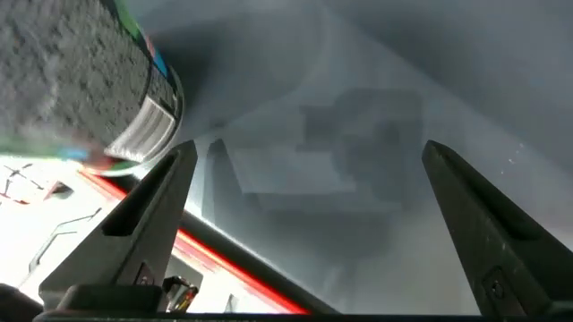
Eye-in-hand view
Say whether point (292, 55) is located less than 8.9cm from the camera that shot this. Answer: nope
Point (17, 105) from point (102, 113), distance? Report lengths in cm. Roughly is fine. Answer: 3cm
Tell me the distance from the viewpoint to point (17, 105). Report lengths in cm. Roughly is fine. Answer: 7cm
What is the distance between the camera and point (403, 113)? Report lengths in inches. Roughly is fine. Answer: 7in
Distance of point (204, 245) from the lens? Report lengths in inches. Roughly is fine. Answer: 6in
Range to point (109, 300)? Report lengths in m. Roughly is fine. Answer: 0.06m
